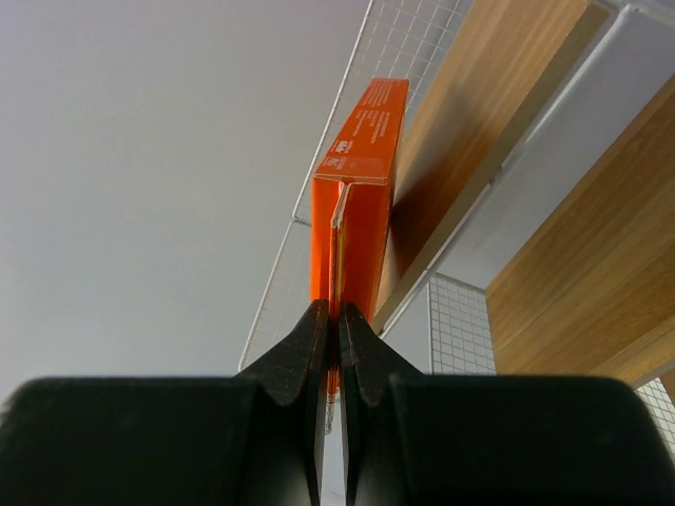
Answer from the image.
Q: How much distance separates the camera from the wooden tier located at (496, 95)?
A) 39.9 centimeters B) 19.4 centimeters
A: B
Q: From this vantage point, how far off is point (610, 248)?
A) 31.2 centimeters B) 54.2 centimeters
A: A
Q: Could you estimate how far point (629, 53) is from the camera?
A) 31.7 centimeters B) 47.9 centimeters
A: A
